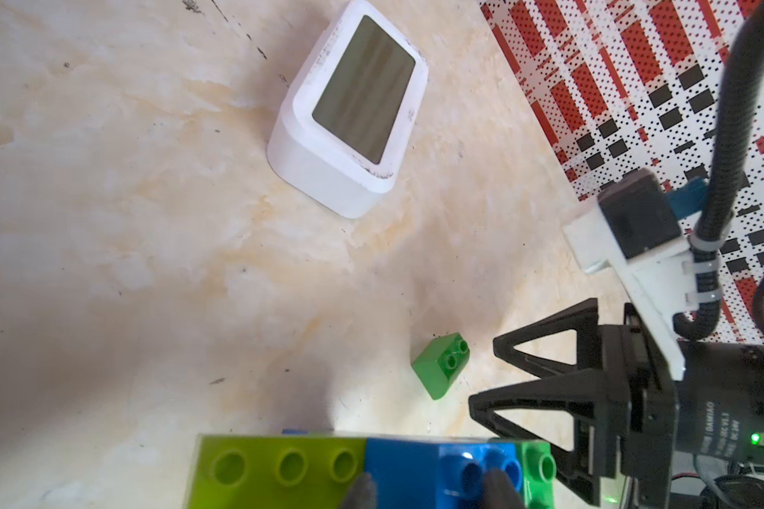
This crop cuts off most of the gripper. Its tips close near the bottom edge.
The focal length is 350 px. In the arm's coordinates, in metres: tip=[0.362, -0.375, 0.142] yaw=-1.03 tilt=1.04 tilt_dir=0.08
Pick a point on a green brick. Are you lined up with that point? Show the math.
Green brick: at (270, 485)
Going straight down, the gripper lands at: (425, 491)
Error right in the image ≈ -0.034 m
Error up in the image ≈ 0.002 m
Image right, in the arm's axes = (cos(yaw), sin(yaw)) = (cos(-1.03), sin(-1.03)) = (0.515, -0.857)
Image up, in the arm's axes = (-sin(yaw), cos(yaw)) = (0.857, 0.515)
Move = error right · image right + error up · image up = -0.034 · (0.515, -0.857) + 0.002 · (0.857, 0.515) = (-0.016, 0.030) m
Goal = tip + move = (0.362, -0.375) + (-0.016, 0.030) = (0.346, -0.345) m
Length of the move = √((-0.016)² + 0.030²) = 0.034 m
Lined up (within 0.02 m)? 0.034 ≥ 0.02, so no
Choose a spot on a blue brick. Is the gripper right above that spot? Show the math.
Blue brick: at (426, 474)
Going straight down, the gripper lands at: (425, 491)
Error right in the image ≈ -0.003 m
Error up in the image ≈ 0.004 m
Image right, in the arm's axes = (cos(yaw), sin(yaw)) = (cos(-1.03), sin(-1.03)) = (0.515, -0.857)
Image up, in the arm's axes = (-sin(yaw), cos(yaw)) = (0.857, 0.515)
Move = error right · image right + error up · image up = -0.003 · (0.515, -0.857) + 0.004 · (0.857, 0.515) = (0.002, 0.005) m
Goal = tip + move = (0.362, -0.375) + (0.002, 0.005) = (0.364, -0.370) m
Length of the move = √(0.002² + 0.005²) = 0.005 m
Lined up (within 0.02 m)? 0.005 < 0.02, so yes
